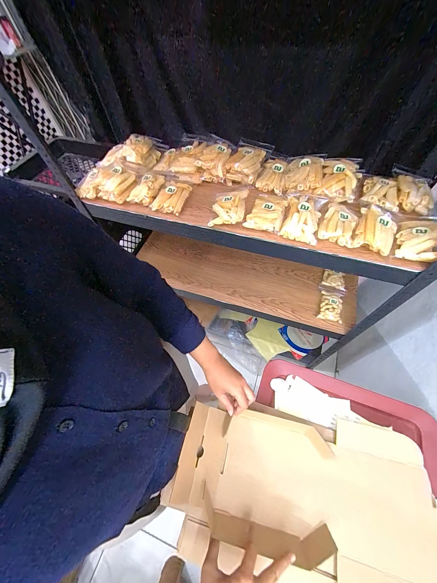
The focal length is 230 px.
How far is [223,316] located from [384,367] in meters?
0.733

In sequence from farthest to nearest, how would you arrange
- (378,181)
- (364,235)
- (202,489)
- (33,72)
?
1. (33,72)
2. (378,181)
3. (364,235)
4. (202,489)

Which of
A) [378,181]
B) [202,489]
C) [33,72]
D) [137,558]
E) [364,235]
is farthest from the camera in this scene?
[137,558]

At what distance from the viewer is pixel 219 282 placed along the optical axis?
0.921 m

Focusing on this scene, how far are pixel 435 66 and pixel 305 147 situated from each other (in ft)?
0.966

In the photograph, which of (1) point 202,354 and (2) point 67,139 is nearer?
(1) point 202,354

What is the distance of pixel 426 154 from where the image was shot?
51.0 cm

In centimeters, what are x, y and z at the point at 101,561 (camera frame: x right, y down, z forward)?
(-45.5, 104.9, 87.9)

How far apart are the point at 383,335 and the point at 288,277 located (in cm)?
38.2

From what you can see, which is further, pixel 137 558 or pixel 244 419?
pixel 137 558

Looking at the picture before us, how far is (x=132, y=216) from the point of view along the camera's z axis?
0.613 metres

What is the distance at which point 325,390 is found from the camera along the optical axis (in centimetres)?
52.8

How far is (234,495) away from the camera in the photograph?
0.418 m

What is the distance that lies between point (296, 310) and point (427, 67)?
0.641 metres

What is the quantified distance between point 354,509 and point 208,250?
88.3 centimetres

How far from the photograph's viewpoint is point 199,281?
929 mm

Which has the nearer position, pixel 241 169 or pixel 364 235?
pixel 364 235

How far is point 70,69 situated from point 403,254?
1.006 metres

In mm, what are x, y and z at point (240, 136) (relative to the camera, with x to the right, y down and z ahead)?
(62, -437, 640)

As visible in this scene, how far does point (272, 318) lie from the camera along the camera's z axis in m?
0.850

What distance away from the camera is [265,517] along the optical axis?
40.6cm

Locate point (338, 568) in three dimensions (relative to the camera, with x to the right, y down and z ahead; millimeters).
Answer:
(198, 459, 375)

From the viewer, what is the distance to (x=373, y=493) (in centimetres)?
41.7
